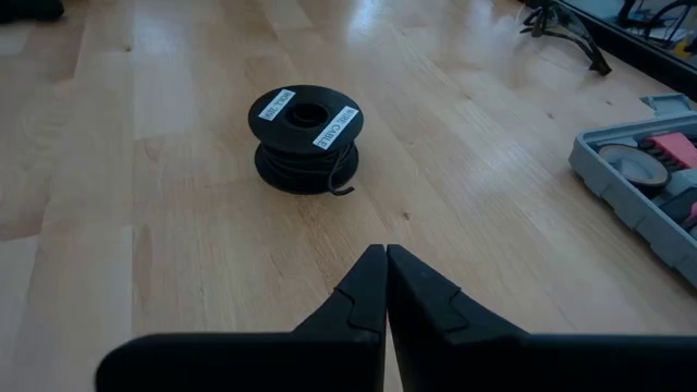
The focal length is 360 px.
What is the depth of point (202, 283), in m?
0.17
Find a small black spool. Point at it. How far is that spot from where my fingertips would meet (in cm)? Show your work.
Where the fingertips would meet: pixel (387, 258), depth ≈ 10.9 cm
Small black spool: pixel (298, 112), depth ≈ 21.6 cm
Forward = object depth - fingertip depth = 21.6 - 10.9 = 10.7 cm
Right of the fingertips ≈ -4.3 cm
Down from the fingertips ≈ -7.0 cm
Total distance = sqrt(forward^2 + right^2 + down^2) = sqrt(10.7^2 + (-4.3)^2 + (-7.0)^2) = 13.5 cm
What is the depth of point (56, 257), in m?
0.17
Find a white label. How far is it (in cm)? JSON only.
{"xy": [281, 99], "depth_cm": 21.8}
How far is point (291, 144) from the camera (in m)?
0.19
